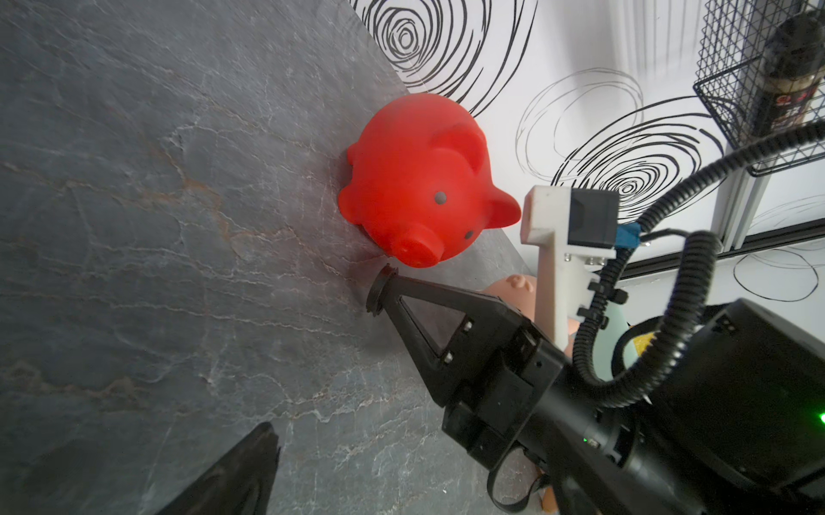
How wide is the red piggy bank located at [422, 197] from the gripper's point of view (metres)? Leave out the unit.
0.108
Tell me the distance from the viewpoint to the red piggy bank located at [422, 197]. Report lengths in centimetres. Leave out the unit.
16.9
